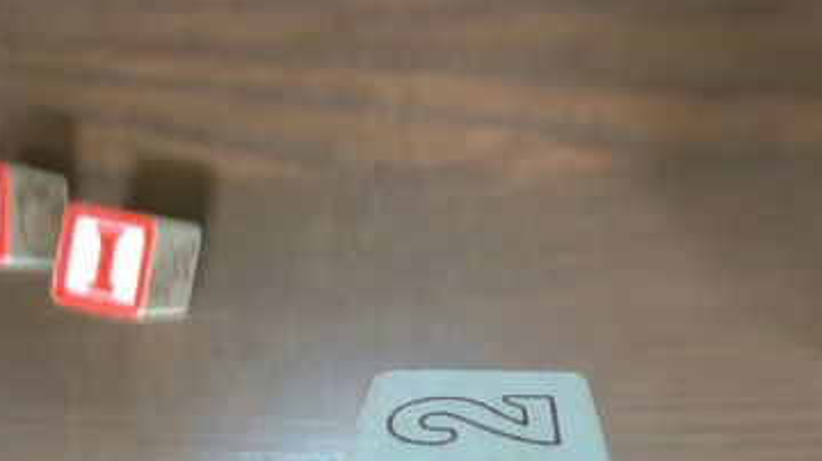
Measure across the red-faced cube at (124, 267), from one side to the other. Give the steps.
Physical size ~ 3.1 cm
Edge pixels: (116, 315), (135, 212)
Apparent size = sqrt((135 - 116)**2 + (315 - 212)**2) = 105 px
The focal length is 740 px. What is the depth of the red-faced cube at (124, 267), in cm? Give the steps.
Depth = focal length * physical size / apparent size = 740 * 3.1 / 105 = 21.8 cm
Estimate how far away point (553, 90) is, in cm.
23.5
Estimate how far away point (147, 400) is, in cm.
24.8
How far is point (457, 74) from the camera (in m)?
0.24
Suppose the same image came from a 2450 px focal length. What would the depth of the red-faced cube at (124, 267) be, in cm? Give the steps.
Depth = focal length * physical size / apparent size = 2450 * 3.1 / 105 = 72.3 cm
